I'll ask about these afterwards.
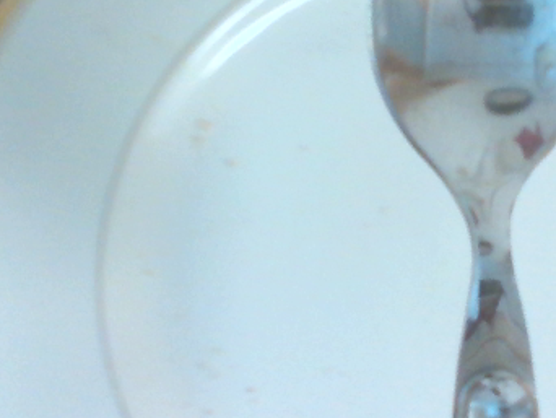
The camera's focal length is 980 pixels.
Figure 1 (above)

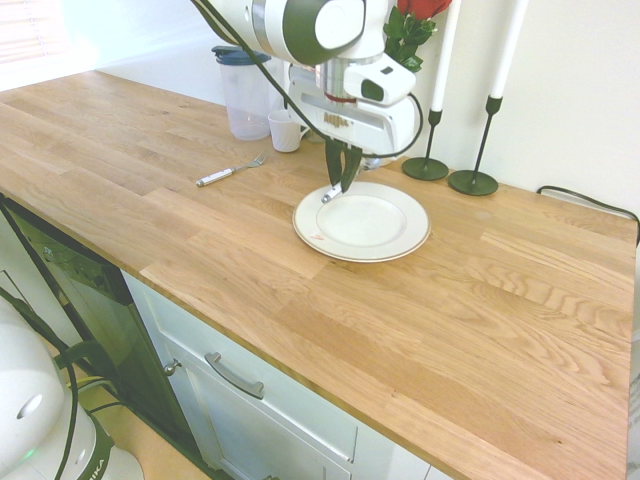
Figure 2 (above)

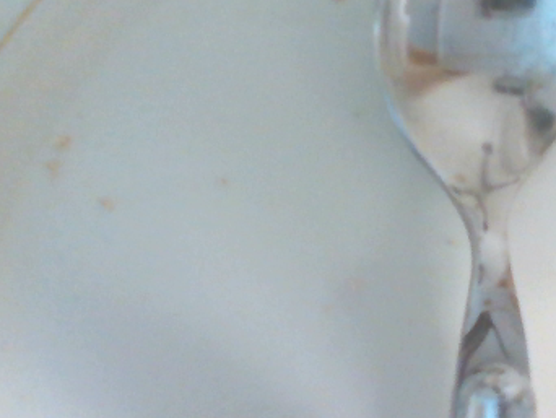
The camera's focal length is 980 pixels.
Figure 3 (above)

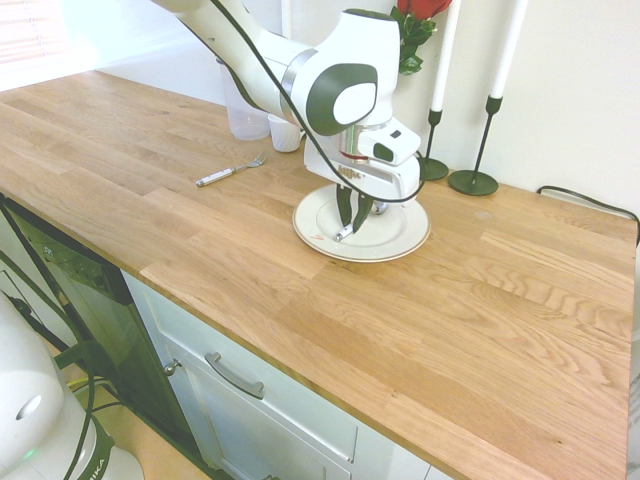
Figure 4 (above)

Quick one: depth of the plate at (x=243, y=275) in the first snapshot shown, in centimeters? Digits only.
25.4
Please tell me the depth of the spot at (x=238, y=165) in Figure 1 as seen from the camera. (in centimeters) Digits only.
25.4
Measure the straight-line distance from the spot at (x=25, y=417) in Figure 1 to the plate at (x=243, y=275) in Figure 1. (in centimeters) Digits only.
6.3
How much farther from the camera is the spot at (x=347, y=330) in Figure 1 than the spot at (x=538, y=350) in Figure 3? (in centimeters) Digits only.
9.7
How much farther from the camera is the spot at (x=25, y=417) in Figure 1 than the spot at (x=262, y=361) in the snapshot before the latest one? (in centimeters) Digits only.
8.2
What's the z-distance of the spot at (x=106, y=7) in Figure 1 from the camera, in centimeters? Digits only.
24.9
